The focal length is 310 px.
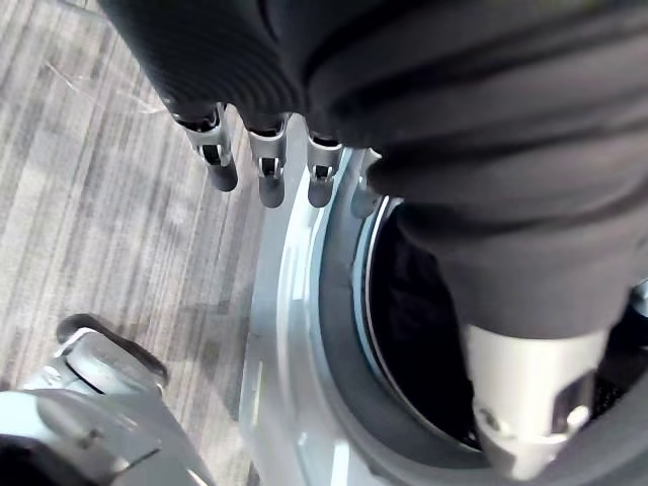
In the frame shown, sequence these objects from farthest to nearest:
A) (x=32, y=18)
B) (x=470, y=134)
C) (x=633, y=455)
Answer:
(x=32, y=18) → (x=633, y=455) → (x=470, y=134)

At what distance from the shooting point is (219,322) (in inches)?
21.60

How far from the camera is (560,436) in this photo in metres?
0.085

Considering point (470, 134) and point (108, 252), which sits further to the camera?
point (108, 252)

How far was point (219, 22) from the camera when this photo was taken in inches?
2.45

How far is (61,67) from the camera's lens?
0.496 m

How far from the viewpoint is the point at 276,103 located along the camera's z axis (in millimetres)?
84

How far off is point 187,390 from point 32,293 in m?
0.273

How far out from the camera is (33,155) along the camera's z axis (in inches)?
18.53

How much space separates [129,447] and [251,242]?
412mm

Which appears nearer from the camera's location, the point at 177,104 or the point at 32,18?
the point at 177,104

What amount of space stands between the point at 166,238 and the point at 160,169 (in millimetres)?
121

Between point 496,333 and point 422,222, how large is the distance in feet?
0.099

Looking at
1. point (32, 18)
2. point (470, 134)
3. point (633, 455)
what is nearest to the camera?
point (470, 134)

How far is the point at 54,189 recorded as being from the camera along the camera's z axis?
47.7 cm

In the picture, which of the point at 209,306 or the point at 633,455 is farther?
the point at 209,306

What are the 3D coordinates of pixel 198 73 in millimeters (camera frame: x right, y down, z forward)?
(-34, -45, 78)

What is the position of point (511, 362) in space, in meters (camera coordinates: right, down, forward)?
(0.041, 0.025, 0.070)

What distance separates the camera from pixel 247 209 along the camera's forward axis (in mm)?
586

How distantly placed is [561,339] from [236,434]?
1.987 ft

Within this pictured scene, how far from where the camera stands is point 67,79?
49.8 cm

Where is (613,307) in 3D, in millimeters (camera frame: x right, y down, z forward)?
(56, 11, 61)

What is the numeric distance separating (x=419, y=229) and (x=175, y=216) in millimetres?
556
